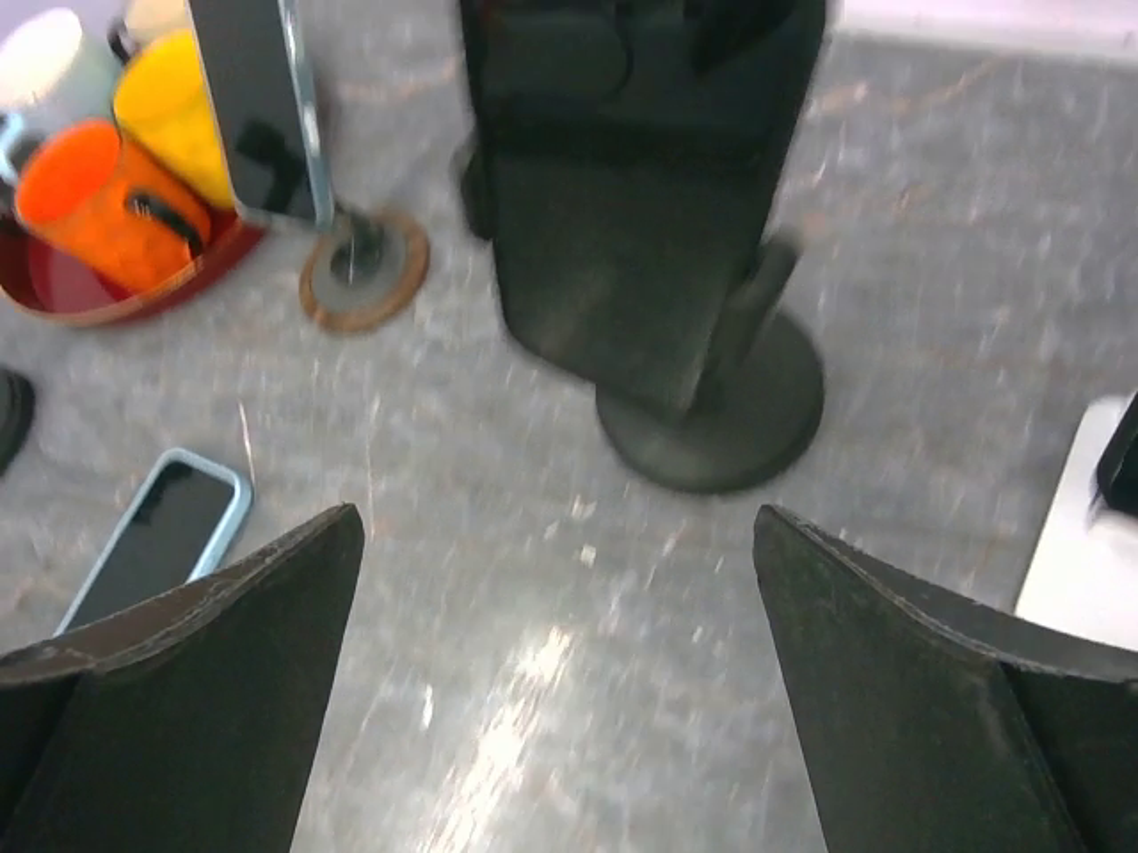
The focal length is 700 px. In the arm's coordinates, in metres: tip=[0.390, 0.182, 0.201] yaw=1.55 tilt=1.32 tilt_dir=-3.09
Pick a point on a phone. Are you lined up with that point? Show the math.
Phone: pixel (180, 525)
Where the gripper would land if it went straight down: (676, 645)
Error right in the picture ≈ -0.284 m
Error up in the picture ≈ 0.078 m
Picture right, in the arm's axes = (cos(yaw), sin(yaw)) = (cos(1.55), sin(1.55)) = (0.021, 1.000)
Picture up, in the arm's axes = (-sin(yaw), cos(yaw)) = (-1.000, 0.021)
Move = error right × picture right + error up × picture up = -0.284 × (0.021, 1.000) + 0.078 × (-1.000, 0.021) = (-0.084, -0.282) m
Target = tip + move = (0.390, 0.182) + (-0.084, -0.282) = (0.306, -0.100) m
Length of the move = √((-0.084)² + (-0.282)²) = 0.294 m
Lined up (within 0.02 m)? 0.294 ≥ 0.02, so no
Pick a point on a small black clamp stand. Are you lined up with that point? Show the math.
Small black clamp stand: pixel (365, 271)
Where the gripper would land if it went straight down: (676, 645)
Error right in the picture ≈ -0.178 m
Error up in the picture ≈ 0.234 m
Picture right, in the arm's axes = (cos(yaw), sin(yaw)) = (cos(1.55), sin(1.55)) = (0.021, 1.000)
Picture up, in the arm's axes = (-sin(yaw), cos(yaw)) = (-1.000, 0.021)
Move = error right × picture right + error up × picture up = -0.178 × (0.021, 1.000) + 0.234 × (-1.000, 0.021) = (-0.238, -0.173) m
Target = tip + move = (0.390, 0.182) + (-0.238, -0.173) = (0.152, 0.009) m
Length of the move = √((-0.238)² + (-0.173)²) = 0.294 m
Lined up (within 0.02 m)? 0.294 ≥ 0.02, so no
